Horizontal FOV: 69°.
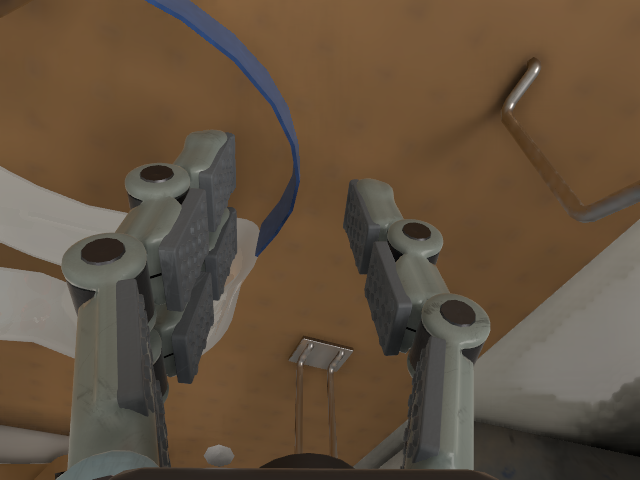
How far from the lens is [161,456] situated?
0.086m

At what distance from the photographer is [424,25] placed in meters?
0.172

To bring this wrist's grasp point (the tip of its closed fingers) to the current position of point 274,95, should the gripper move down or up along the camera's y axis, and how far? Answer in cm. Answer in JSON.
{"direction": "up", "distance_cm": 3.5}

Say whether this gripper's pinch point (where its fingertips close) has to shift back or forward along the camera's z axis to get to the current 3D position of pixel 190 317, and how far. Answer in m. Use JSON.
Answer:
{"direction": "back", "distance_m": 0.032}

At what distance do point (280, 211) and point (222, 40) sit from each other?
0.240ft

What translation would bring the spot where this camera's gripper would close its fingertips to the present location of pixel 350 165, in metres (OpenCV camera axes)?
(0.023, -0.026, 0.068)

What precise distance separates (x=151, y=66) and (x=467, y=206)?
0.154 meters

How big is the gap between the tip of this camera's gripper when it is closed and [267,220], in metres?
0.053

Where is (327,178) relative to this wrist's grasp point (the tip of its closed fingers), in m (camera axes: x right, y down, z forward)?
(0.012, -0.020, 0.073)

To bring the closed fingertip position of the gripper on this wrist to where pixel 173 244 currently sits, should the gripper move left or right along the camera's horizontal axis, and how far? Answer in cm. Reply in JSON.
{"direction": "left", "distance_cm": 2.0}

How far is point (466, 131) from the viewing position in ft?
0.660

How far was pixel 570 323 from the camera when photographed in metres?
0.332

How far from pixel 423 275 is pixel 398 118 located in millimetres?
102

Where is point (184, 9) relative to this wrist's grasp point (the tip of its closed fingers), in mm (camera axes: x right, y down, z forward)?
(-26, -51, -25)

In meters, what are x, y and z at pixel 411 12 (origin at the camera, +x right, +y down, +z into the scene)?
(0.033, -0.082, 0.169)

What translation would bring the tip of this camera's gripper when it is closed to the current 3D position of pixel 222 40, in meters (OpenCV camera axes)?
(-0.017, -0.045, -0.021)

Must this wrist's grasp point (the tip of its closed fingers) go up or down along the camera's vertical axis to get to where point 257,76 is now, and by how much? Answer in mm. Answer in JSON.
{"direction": "up", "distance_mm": 38}

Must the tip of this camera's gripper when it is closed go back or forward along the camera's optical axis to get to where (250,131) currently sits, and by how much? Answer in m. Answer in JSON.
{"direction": "forward", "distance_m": 0.056}

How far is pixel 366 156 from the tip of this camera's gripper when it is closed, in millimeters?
77

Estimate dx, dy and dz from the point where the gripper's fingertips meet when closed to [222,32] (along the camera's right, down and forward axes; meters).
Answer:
(-0.018, -0.049, -0.015)
